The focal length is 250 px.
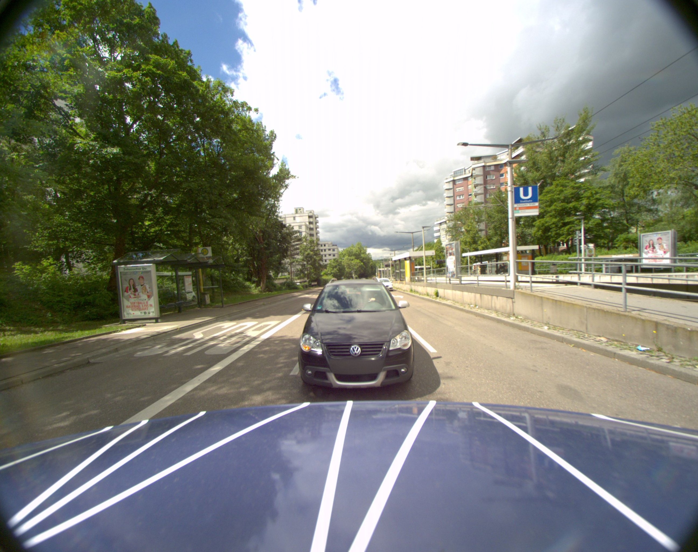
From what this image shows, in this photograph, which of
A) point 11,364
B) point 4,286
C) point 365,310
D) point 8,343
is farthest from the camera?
point 4,286

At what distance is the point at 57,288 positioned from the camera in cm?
1067

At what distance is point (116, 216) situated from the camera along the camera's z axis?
1060cm

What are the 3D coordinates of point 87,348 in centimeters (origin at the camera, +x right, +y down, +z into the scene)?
(-674, 179, 629)

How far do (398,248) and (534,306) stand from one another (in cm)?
6973

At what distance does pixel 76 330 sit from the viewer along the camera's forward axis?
9.64 meters

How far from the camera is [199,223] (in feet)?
41.3

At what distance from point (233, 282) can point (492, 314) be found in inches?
991

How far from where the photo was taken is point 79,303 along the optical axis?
10.9m

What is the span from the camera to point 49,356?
5.66 metres

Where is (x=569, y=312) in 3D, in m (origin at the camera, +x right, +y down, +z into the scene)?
(4.94, 0.77, 5.53)

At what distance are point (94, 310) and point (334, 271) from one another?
57.0 m

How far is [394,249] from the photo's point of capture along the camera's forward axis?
7498 centimetres

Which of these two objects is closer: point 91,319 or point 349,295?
point 349,295

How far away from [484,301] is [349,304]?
241 inches

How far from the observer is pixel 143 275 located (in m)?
9.00

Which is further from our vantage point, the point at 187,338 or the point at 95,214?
the point at 95,214

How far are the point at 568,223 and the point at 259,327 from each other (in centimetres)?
4741

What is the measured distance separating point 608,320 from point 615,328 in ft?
0.58

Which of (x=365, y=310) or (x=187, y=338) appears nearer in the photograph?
(x=365, y=310)

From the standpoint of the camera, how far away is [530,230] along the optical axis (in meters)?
40.7

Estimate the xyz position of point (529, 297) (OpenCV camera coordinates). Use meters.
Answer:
(5.01, 0.54, 6.88)

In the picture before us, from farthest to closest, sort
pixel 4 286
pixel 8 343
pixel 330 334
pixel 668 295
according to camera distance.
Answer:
1. pixel 668 295
2. pixel 4 286
3. pixel 8 343
4. pixel 330 334
